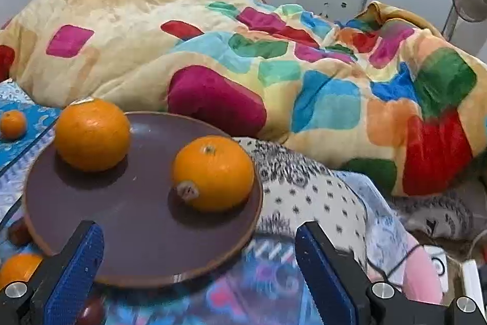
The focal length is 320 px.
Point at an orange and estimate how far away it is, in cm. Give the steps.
Position in the image: (213, 172)
Endpoints: (176, 192), (248, 156)
Size in pixels = √((248 - 176)² + (192 - 156)²) = 80 px
Physical size ≈ 5.9 cm
Depth = focal length · physical size / size in pixels = 320 · 5.9 / 80 = 23.6 cm
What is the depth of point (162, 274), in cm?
18.6
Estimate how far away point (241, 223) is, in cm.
22.7
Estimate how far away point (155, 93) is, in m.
0.476
